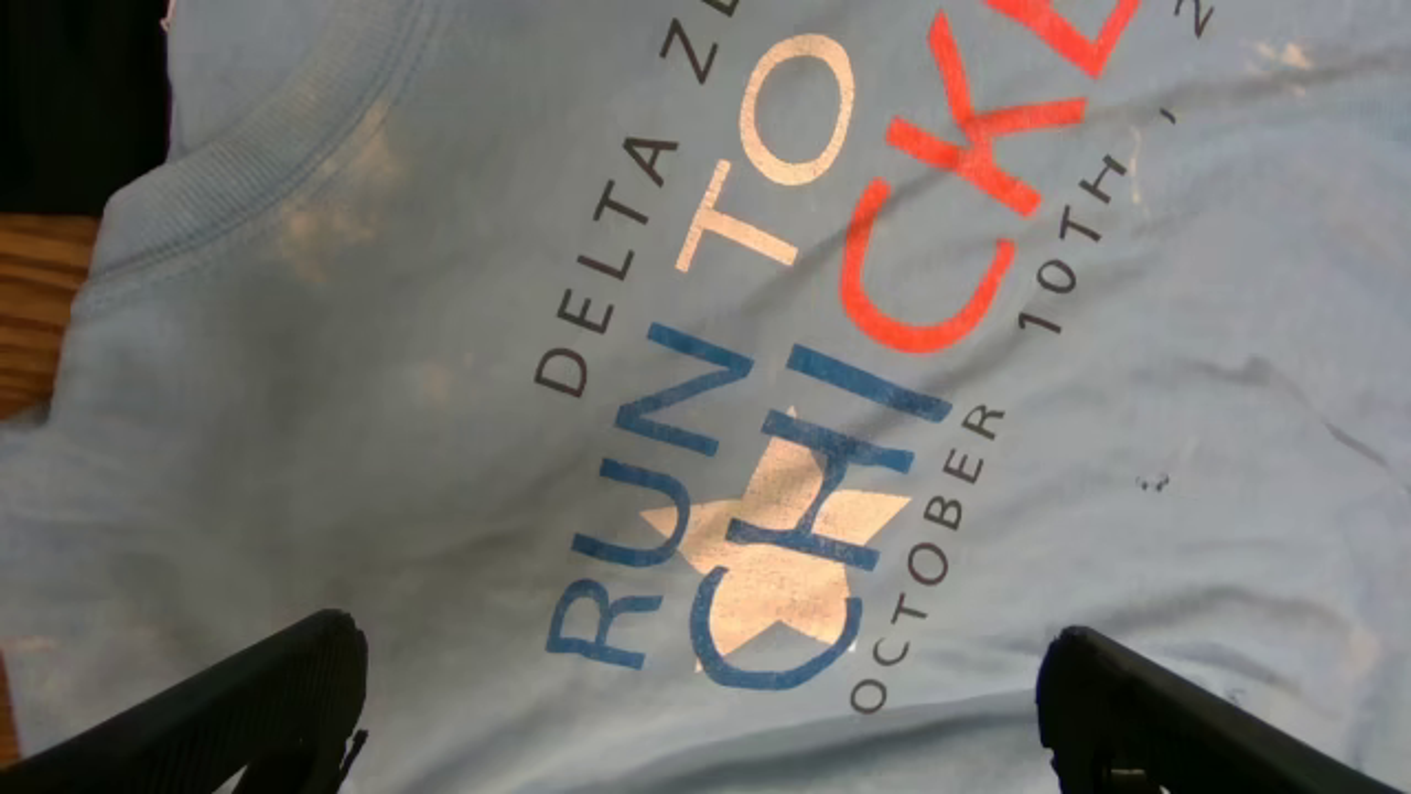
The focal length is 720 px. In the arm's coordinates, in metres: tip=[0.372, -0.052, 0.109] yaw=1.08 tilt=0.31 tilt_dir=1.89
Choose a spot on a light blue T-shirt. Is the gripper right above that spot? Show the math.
Light blue T-shirt: pixel (728, 351)
Going straight down, the gripper lands at: (614, 424)
Error right in the picture: about 0.033 m
Error up in the picture: about 0.020 m
Picture right, in the arm's axes = (cos(yaw), sin(yaw)) = (cos(1.08), sin(1.08)) = (0.471, 0.882)
Picture up, in the arm's axes = (-sin(yaw), cos(yaw)) = (-0.882, 0.471)
Move = error right * picture right + error up * picture up = 0.033 * (0.471, 0.882) + 0.020 * (-0.882, 0.471) = (-0.002, 0.039) m
New position = tip + move = (0.372, -0.052) + (-0.002, 0.039) = (0.370, -0.013) m
Distance to move = sqrt((-0.002)^2 + 0.039^2) = 0.039 m
Lined up (within 0.02 m)? 0.039 >= 0.02, so no
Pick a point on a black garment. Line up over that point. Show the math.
Black garment: pixel (80, 45)
Going straight down, the gripper lands at: (614, 424)
Error right in the picture: about -0.112 m
Error up in the picture: about 0.091 m
Picture right, in the arm's axes = (cos(yaw), sin(yaw)) = (cos(1.08), sin(1.08)) = (0.471, 0.882)
Picture up, in the arm's axes = (-sin(yaw), cos(yaw)) = (-0.882, 0.471)
Move = error right * picture right + error up * picture up = -0.112 * (0.471, 0.882) + 0.091 * (-0.882, 0.471) = (-0.133, -0.056) m
New position = tip + move = (0.372, -0.052) + (-0.133, -0.056) = (0.239, -0.108) m
Distance to move = sqrt((-0.133)^2 + (-0.056)^2) = 0.144 m
Lined up before the move (within 0.02 m)? 0.144 >= 0.02, so no
